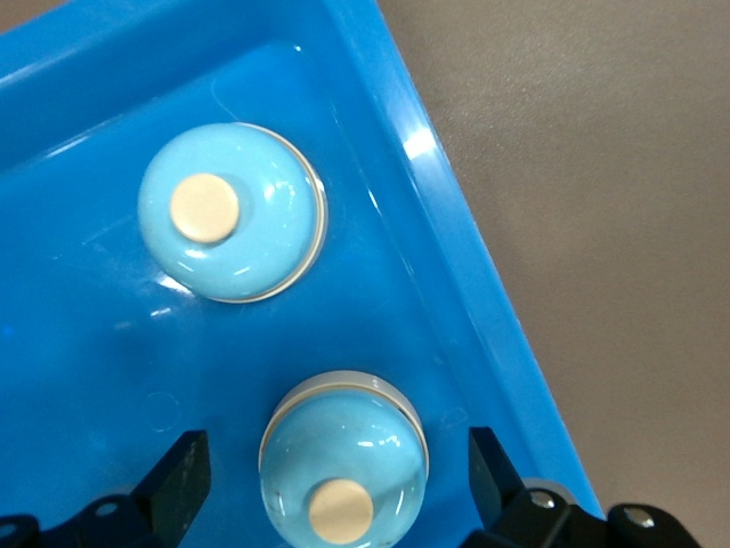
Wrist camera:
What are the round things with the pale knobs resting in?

In a blue tray

Camera distance of point column 119, row 458?

around 17.8 centimetres

How far away from the viewer does the tray near column 456, row 251 sit?

around 14.2 centimetres

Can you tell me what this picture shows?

Two rounded light-blue objects with cream-coloured knobs sit in a blue plastic tray on a brownish-grey surface, with black gripper fingers reaching in from the bottom edge.

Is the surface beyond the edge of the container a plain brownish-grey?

Yes, the surface out there is a plain brownish-grey.

